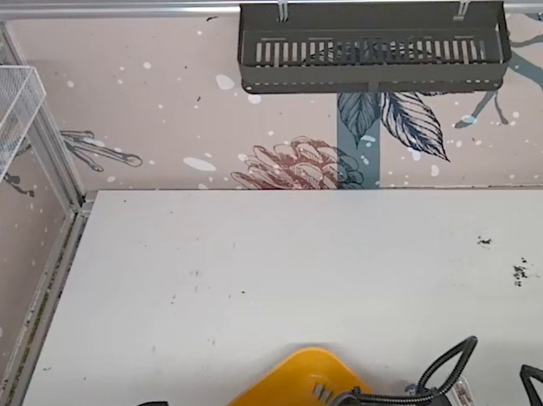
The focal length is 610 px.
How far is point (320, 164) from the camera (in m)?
1.232
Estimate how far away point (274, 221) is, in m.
1.239
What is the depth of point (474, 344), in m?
0.693
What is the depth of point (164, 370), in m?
0.985
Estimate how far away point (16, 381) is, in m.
1.030
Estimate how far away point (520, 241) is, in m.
1.156
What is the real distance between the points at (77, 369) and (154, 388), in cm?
12.8
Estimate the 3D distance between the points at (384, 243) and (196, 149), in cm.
41.5
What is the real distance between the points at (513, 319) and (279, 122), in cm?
56.5
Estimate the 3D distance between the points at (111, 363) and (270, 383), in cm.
27.5
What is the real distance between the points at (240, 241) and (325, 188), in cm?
22.8
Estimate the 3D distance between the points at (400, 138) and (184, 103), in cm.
41.6
